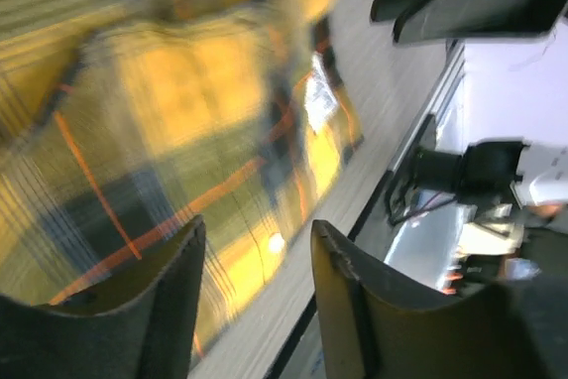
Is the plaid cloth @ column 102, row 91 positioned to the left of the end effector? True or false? true
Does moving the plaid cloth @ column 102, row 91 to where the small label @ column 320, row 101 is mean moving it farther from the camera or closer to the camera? farther
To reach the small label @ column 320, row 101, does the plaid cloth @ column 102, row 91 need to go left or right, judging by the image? right
